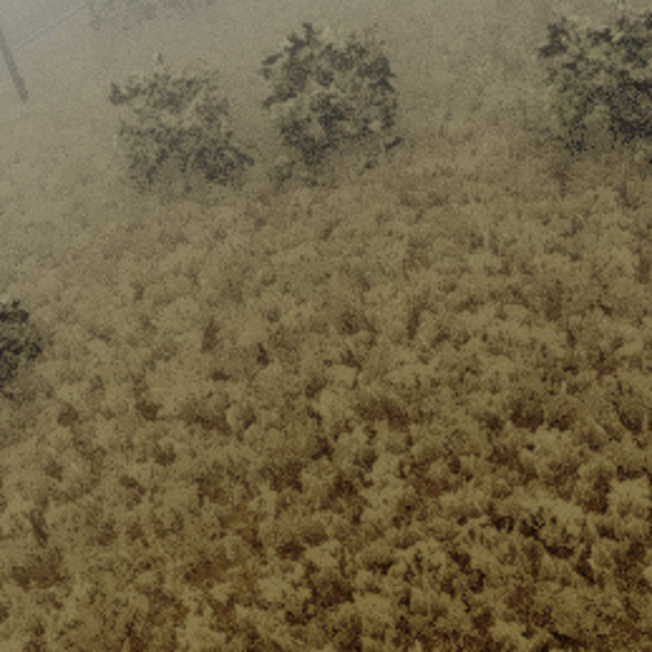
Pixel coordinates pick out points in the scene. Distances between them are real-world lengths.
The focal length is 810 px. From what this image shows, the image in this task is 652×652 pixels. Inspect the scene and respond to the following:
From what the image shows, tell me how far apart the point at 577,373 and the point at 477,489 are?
2422 mm

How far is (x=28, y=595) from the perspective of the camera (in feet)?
32.2

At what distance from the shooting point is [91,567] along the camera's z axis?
34.2 ft

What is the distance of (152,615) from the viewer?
32.8ft

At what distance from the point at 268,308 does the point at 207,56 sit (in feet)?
41.6

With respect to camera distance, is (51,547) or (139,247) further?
(139,247)

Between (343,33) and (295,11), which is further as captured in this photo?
(295,11)

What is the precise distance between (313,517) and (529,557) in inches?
94.1

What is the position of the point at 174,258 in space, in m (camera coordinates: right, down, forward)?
(-2.89, -1.33, 14.93)

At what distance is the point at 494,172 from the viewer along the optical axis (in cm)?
1528

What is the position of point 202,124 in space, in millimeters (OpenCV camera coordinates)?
(-2552, -4173, 15959)

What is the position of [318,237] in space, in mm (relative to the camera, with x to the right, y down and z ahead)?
(-212, -1679, 14801)

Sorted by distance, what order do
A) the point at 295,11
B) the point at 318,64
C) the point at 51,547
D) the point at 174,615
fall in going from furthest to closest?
the point at 295,11 → the point at 318,64 → the point at 51,547 → the point at 174,615

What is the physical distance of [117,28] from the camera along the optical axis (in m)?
27.6

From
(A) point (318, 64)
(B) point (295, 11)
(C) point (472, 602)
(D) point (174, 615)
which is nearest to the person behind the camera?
(C) point (472, 602)

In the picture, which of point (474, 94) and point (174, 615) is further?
point (474, 94)

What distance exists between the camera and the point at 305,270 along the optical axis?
14101mm

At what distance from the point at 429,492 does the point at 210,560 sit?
280 centimetres

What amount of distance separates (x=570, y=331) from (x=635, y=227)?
2.21m

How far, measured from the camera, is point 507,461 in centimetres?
1080

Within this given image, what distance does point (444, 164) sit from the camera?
15.8 meters

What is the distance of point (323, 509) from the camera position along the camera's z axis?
418 inches

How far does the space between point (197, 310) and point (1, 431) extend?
12.3 ft
